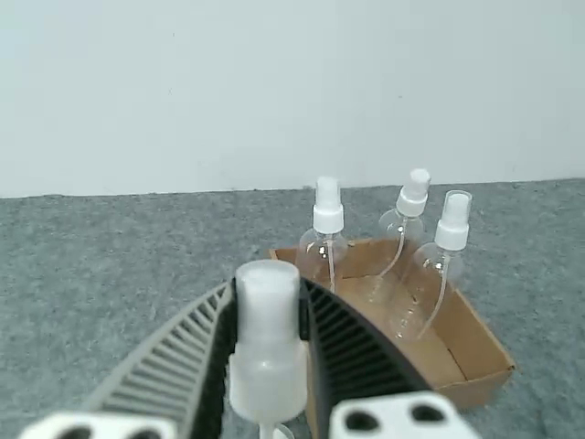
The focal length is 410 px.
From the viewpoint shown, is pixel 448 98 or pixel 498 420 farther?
pixel 448 98

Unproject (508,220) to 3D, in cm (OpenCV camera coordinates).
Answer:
(24.8, -0.2, 47.3)

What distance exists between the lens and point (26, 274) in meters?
0.348

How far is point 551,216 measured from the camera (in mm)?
489

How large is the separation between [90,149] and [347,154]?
28.5cm

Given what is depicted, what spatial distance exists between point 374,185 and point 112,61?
32.5 cm

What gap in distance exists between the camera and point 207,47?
0.394 metres

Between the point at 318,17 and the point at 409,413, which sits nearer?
the point at 409,413

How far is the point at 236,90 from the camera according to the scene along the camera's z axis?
0.423 m

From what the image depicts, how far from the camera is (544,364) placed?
33.5cm

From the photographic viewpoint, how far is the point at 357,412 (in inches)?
2.90

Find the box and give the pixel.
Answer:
(480, 344)

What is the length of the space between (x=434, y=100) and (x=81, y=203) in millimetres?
402

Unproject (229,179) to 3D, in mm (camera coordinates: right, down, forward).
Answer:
(-72, -50, 480)

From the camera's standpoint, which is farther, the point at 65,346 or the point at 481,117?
the point at 481,117

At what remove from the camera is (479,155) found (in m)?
0.540

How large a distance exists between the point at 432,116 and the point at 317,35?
0.571 ft

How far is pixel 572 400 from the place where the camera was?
0.314 m
